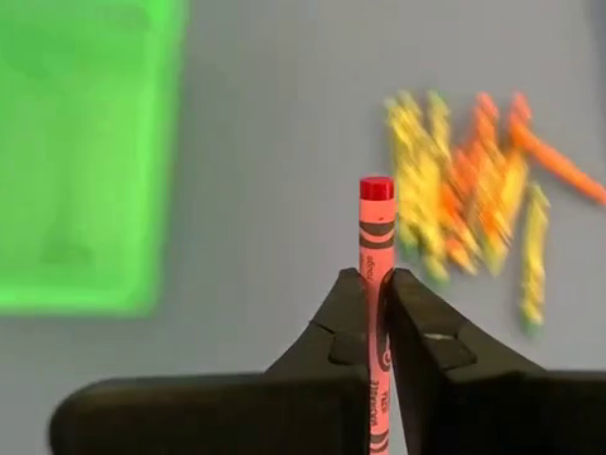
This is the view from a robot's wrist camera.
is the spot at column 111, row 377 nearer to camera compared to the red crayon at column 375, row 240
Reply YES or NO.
NO.
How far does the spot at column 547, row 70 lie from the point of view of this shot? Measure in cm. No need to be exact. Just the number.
27
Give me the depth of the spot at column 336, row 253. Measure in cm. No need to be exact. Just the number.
22
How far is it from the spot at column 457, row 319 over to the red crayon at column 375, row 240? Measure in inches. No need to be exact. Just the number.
1
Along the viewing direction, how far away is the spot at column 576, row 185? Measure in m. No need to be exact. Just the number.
0.25
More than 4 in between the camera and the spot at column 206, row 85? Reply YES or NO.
YES.
